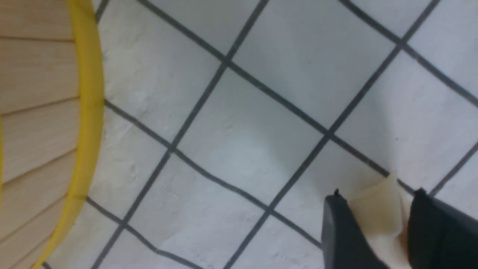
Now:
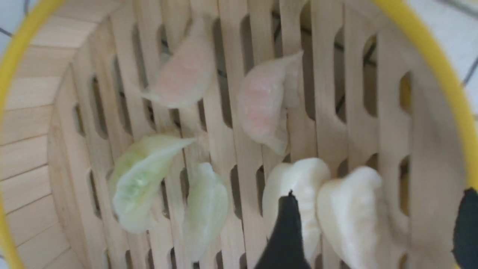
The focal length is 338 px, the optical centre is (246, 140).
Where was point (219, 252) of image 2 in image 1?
out of view
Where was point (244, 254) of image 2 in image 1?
out of view
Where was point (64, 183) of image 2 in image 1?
out of view
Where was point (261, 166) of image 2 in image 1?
out of view
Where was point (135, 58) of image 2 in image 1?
out of view
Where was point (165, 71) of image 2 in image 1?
out of view
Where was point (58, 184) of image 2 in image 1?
out of view
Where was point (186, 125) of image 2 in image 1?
out of view
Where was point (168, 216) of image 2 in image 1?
out of view
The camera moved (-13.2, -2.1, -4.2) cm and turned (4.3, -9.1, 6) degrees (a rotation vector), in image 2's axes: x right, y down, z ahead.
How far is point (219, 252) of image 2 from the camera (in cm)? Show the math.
In image 1: out of view, so can't triangulate
Depth by eye ≈ 19.0 cm
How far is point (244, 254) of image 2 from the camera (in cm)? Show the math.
In image 1: out of view, so can't triangulate
Depth by eye ≈ 18.7 cm
